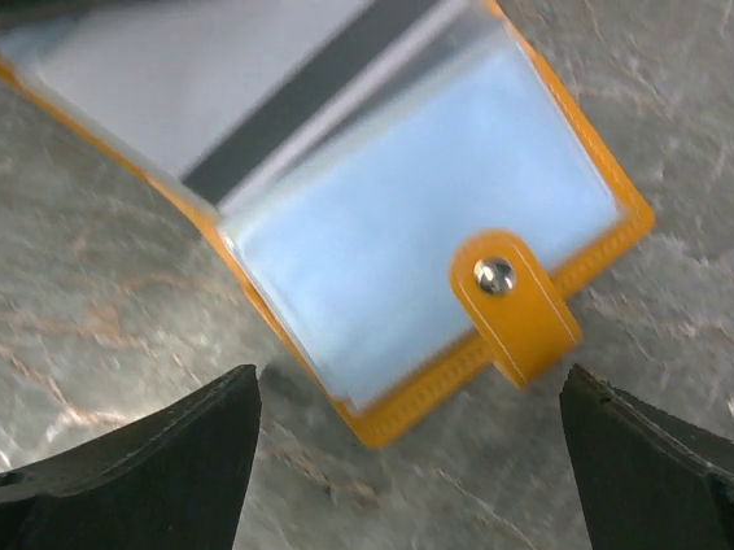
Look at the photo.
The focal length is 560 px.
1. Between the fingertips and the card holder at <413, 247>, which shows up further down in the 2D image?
The fingertips.
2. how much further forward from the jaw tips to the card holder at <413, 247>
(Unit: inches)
0.9 inches.
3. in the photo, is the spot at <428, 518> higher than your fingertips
No.
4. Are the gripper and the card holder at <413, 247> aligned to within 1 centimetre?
No.
